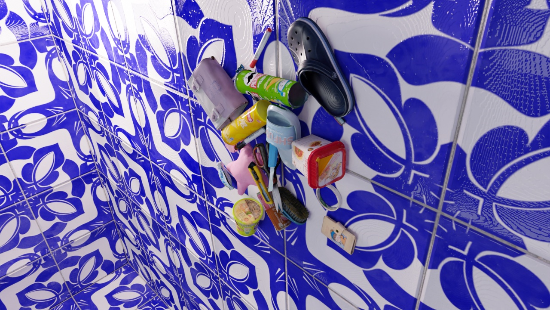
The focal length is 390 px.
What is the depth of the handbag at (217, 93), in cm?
127.6
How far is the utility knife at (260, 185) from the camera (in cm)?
126.4
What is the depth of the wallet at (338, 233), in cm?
116.4
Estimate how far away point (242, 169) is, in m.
1.28
